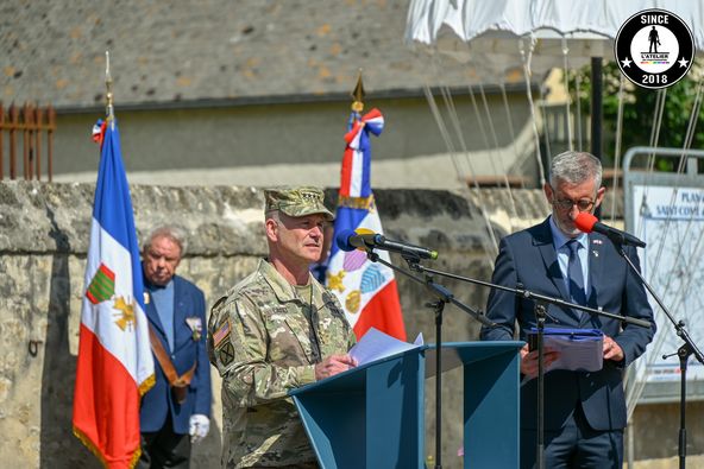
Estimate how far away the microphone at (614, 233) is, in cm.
1027.3
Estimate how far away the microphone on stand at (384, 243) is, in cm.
925.8
